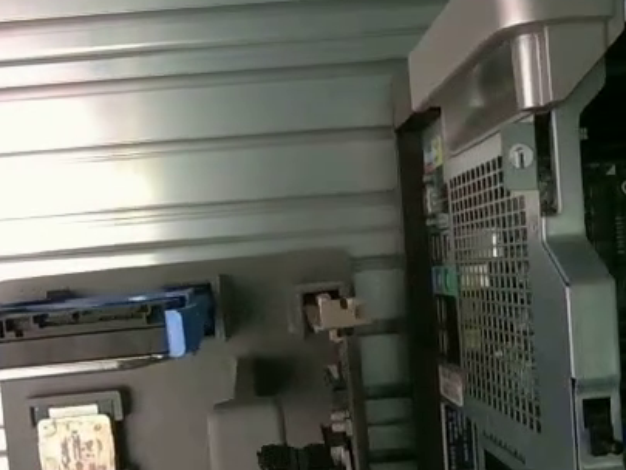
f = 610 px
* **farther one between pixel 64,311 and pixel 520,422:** pixel 520,422
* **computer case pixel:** 510,241
